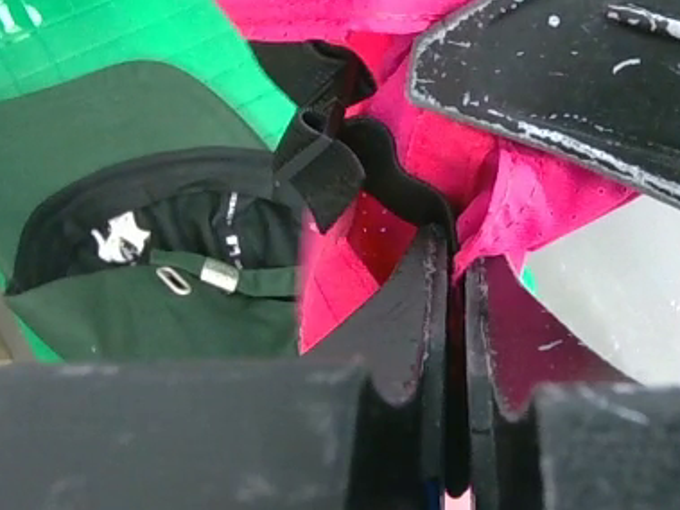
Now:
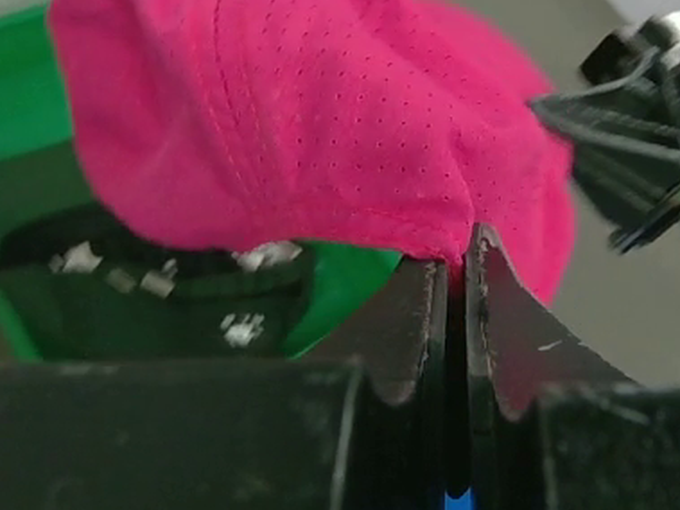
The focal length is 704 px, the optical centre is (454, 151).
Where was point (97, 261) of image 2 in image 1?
[143, 239]
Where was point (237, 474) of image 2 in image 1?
on the gripper
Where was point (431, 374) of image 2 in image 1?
on the gripper
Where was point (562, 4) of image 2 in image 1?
out of view
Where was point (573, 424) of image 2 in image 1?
on the gripper
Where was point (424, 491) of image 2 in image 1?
on the gripper
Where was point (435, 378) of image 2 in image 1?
on the gripper
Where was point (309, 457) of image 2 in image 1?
on the gripper
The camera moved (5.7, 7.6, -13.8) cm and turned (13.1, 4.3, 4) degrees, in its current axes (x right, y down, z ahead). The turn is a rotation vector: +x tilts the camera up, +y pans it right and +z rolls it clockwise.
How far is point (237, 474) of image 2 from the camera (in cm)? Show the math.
In image 1: it moves with the camera, so can't triangulate
Depth by eye ~ 3.1 cm
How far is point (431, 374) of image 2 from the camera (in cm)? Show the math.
In image 1: it moves with the camera, so can't triangulate
Depth by eye ~ 7.5 cm
